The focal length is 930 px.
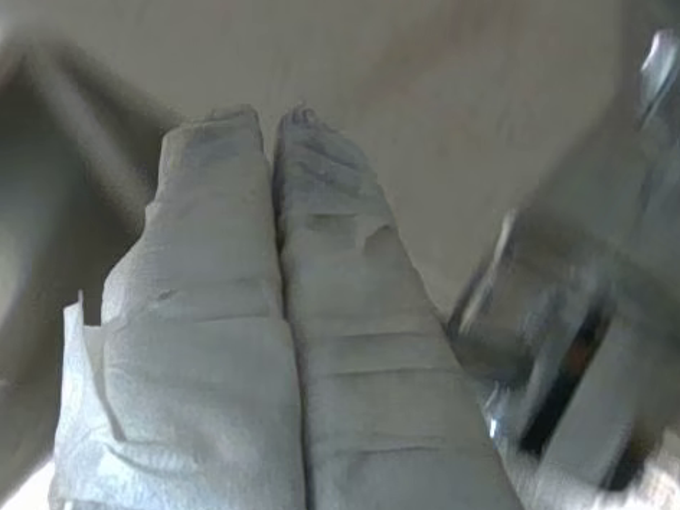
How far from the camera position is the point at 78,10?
0.952 feet

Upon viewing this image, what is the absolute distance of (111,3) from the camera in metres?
0.288

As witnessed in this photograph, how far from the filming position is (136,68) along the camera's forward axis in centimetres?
27.6

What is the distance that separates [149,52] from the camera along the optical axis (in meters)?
0.278
